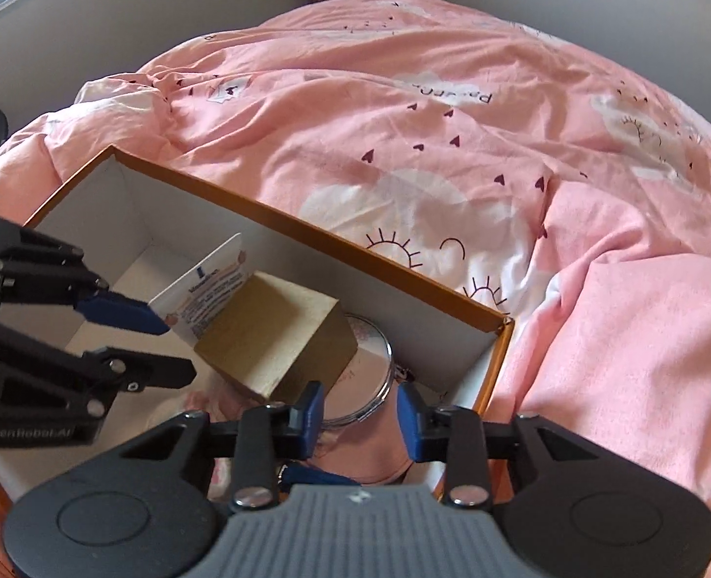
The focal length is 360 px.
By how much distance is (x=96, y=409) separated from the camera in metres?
0.107

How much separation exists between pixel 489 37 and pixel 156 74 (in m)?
0.585

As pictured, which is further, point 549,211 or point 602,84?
point 602,84

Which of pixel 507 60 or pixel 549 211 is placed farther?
pixel 507 60

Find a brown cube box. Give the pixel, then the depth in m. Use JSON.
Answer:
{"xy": [275, 335], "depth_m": 0.172}

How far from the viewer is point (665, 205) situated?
367mm

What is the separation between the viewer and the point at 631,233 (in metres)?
0.225

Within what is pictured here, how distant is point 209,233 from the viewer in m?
0.242

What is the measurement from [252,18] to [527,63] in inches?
63.41

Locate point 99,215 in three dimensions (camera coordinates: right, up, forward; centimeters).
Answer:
(-20.8, 6.1, 24.2)

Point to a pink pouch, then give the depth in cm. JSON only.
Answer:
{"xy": [373, 458], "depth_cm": 19.6}

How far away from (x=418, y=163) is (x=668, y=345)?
0.242m

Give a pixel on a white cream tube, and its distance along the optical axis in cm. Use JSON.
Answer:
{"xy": [206, 292], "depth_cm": 17.9}

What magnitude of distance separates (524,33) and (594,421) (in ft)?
3.322

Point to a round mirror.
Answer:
(368, 370)

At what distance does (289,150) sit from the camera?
34.0 centimetres

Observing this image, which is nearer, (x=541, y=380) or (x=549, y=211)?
(x=541, y=380)

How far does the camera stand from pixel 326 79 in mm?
356

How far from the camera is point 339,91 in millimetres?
354

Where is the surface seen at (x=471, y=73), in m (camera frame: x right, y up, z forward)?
(0.179, 0.340, 0.485)

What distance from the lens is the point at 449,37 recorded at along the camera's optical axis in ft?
1.653
